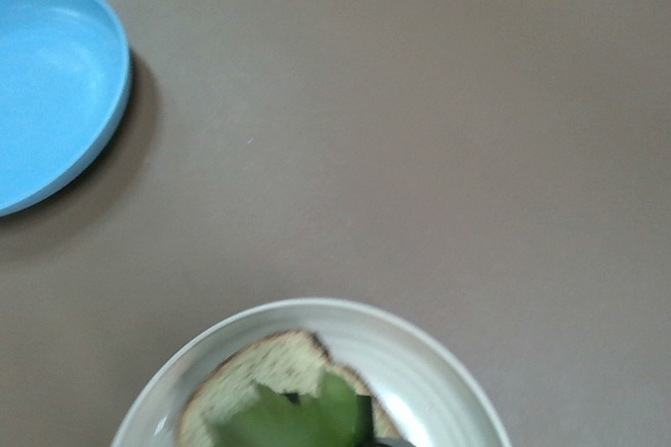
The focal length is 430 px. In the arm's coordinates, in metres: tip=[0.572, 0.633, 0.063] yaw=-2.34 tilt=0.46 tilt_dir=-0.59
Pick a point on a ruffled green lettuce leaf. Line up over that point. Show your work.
Ruffled green lettuce leaf: pixel (296, 438)
Where the gripper would land: (327, 422)
Offset right in the picture ≈ 0.000 m
Offset up in the picture ≈ -0.003 m
Picture right, in the arm's axes = (cos(yaw), sin(yaw)) = (cos(-2.34), sin(-2.34)) = (-0.696, -0.718)
Picture up, in the arm's axes = (-sin(yaw), cos(yaw)) = (0.718, -0.696)
Move = offset right × picture right + offset up × picture up = 0.000 × (-0.696, -0.718) + (-0.003) × (0.718, -0.696) = (-0.002, 0.002) m
Goal = tip + move = (0.572, 0.633) + (-0.002, 0.002) = (0.570, 0.635) m
Distance to move = √((-0.002)² + 0.002²) = 0.003 m
Lined up before moving (within 0.02 m)? 0.003 < 0.02, so yes
